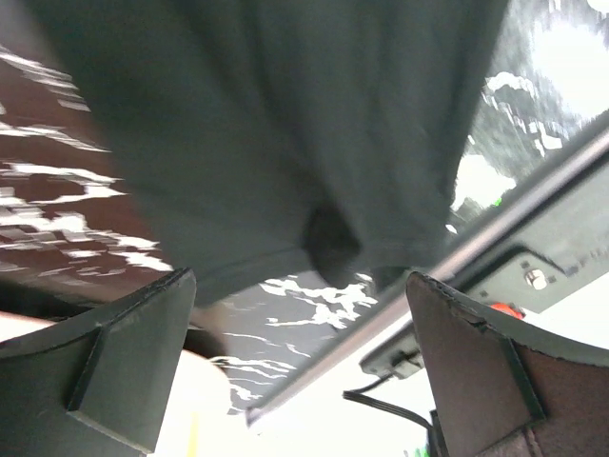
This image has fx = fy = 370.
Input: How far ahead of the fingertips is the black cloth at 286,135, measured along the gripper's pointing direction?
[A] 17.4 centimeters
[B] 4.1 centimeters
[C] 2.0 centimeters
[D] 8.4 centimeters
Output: D
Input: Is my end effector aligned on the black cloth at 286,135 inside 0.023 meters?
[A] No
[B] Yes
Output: B
